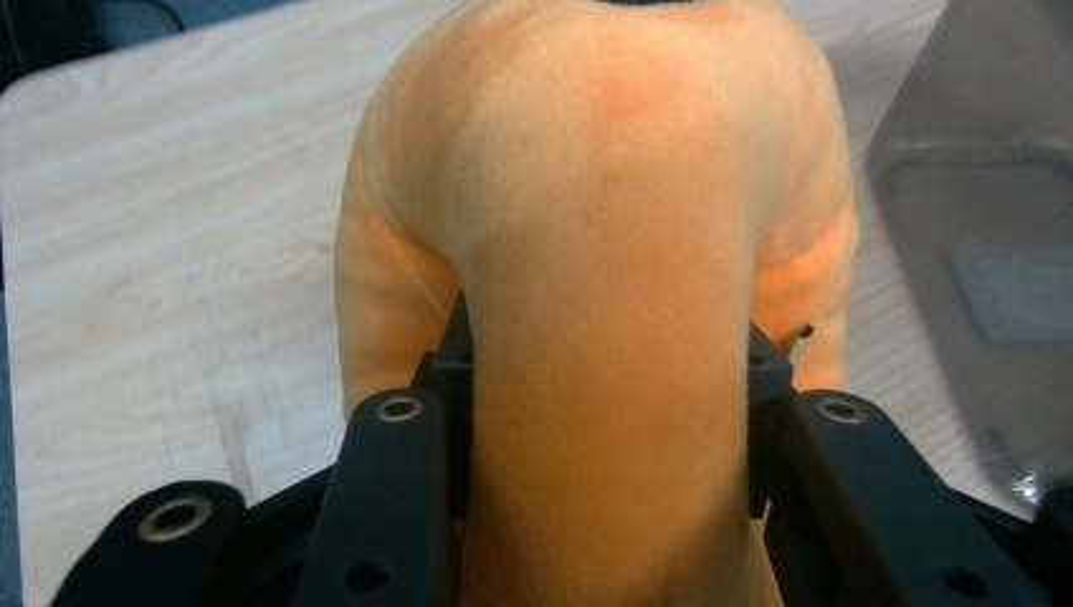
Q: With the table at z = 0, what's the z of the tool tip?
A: About 12.1 cm
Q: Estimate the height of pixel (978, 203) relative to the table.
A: About 0.0 cm
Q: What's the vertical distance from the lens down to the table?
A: About 22.4 cm
